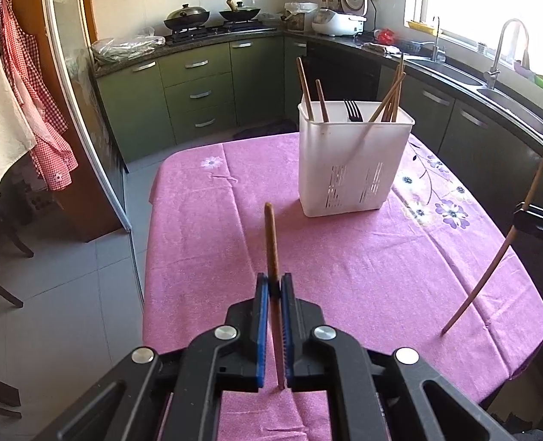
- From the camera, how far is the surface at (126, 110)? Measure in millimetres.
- Estimated at 1402 millimetres.
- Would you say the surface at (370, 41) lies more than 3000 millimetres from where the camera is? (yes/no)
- No.
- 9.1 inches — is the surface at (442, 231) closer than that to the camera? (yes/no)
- No.
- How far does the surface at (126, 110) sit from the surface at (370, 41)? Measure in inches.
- ~63 inches
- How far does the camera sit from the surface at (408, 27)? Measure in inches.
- I'd say 46 inches.
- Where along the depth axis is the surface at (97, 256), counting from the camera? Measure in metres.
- Roughly 1.21 metres from the viewpoint.
